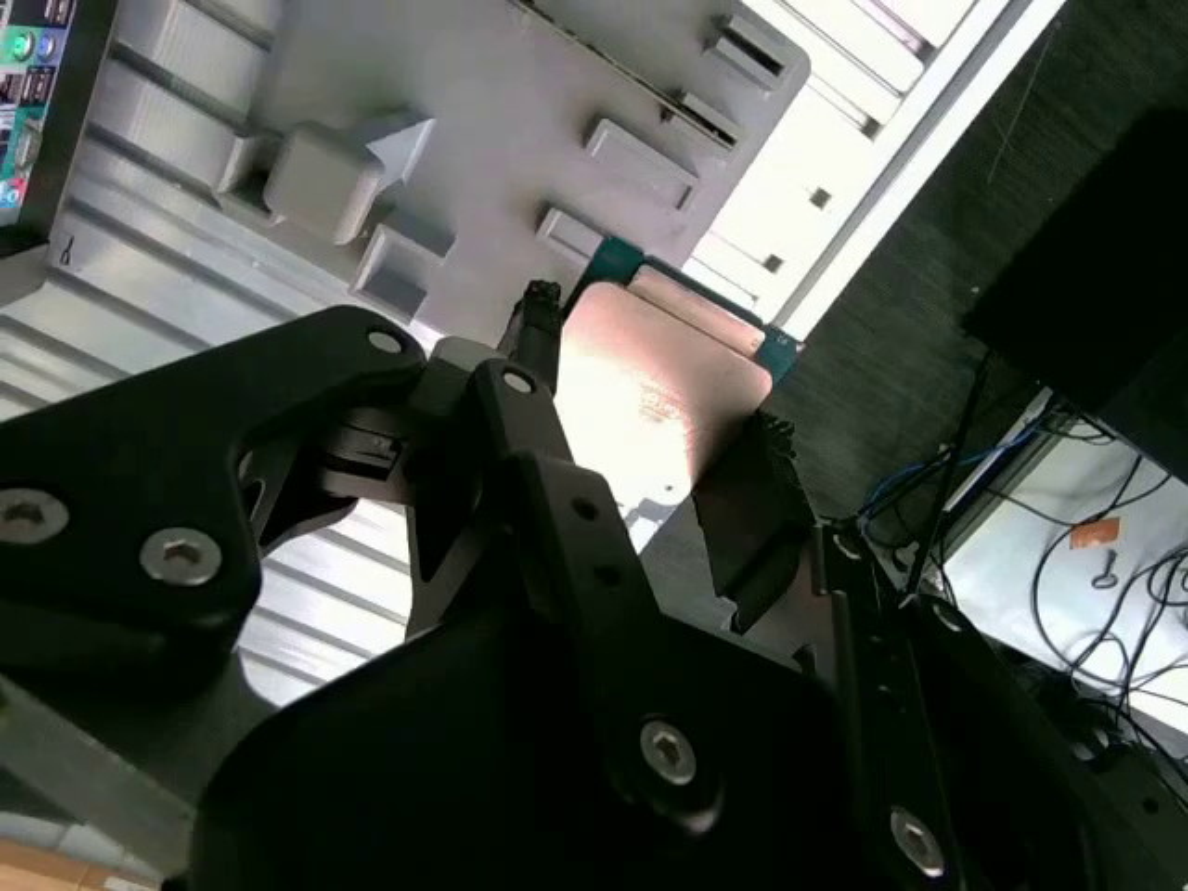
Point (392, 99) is 0.000 m above the work surface.
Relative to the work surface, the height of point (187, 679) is 0.335 m.
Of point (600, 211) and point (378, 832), point (378, 832) is higher.
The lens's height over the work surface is 0.380 m.
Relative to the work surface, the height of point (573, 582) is 0.322 m.
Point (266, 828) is 0.348 m above the work surface.
